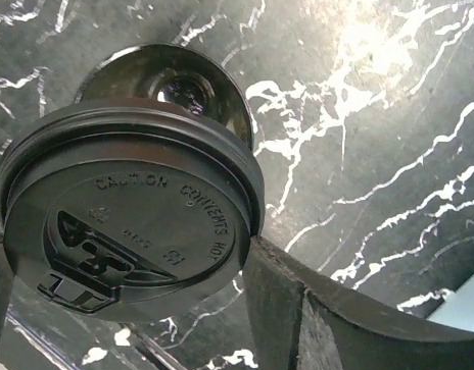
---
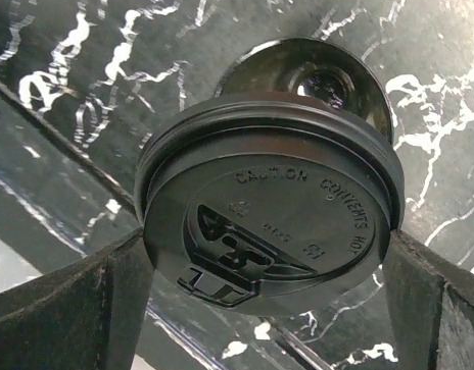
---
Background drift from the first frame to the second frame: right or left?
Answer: right
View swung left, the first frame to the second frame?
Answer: yes
